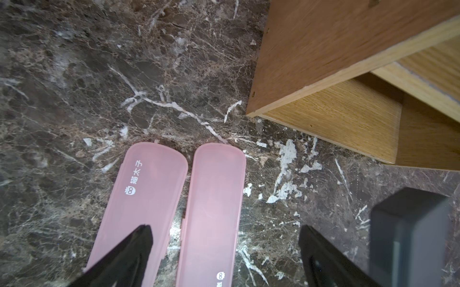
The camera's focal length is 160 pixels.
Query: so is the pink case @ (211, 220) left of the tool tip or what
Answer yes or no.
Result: Yes
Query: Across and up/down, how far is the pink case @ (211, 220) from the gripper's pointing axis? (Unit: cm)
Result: 1.7 centimetres left, then 9.3 centimetres down.
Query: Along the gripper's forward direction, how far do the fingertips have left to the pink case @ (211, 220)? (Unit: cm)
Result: Approximately 8.3 centimetres.
